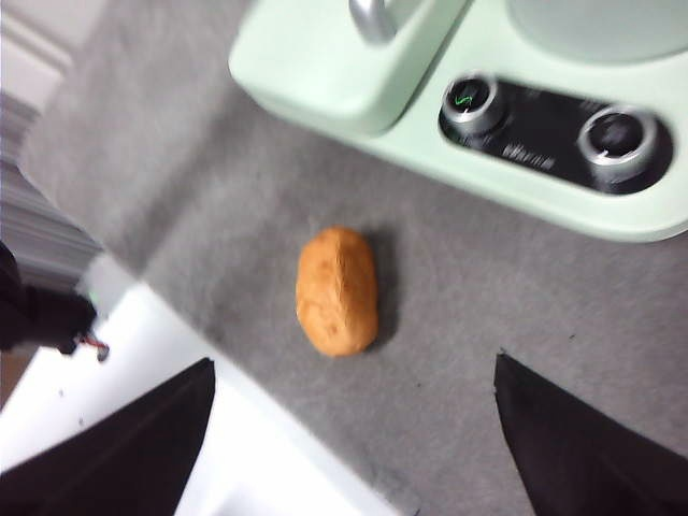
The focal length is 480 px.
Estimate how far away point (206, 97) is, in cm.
54.0
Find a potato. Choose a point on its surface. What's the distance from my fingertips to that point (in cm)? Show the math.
Where the fingertips would meet: pixel (356, 372), depth ~ 12.3 cm
Potato: pixel (339, 291), depth ~ 32.6 cm
Ahead = object depth - fingertip depth = 32.6 - 12.3 = 20.3 cm
Right of the fingertips ~ -1.0 cm
Down from the fingertips ~ -0.6 cm
Total distance = sqrt(ahead**2 + right**2 + down**2) = sqrt(20.3**2 + (-1.0)**2 + (-0.6)**2) = 20.3 cm
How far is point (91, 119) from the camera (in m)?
0.650
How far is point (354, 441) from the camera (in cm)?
33.9
